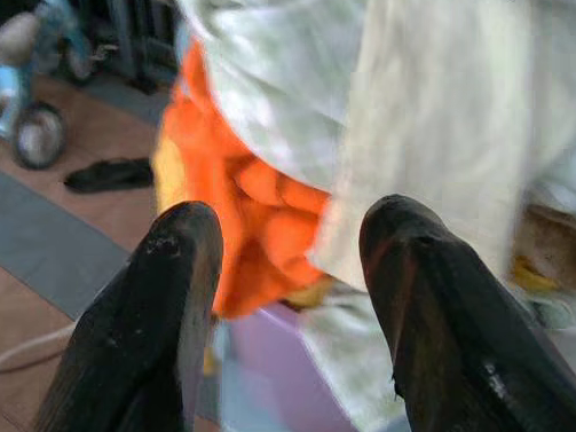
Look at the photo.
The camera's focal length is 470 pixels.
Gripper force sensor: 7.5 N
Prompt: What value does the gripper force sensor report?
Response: The gripper force sensor reports 7.5 N.

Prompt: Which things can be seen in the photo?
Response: Fabrics, gripper fingers, tiled floor, small bicycle, purple container, cable

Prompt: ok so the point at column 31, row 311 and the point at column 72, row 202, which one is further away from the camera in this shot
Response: The point at column 72, row 202 sits farther back.

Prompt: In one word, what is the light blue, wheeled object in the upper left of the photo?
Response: Bicycle

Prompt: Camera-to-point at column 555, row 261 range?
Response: Roughly 11.3 in from the viewpoint.

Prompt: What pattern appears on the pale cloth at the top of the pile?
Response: It has a faint green and white checked pattern.

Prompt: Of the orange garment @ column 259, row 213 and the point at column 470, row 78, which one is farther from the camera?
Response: The orange garment @ column 259, row 213 is deeper.

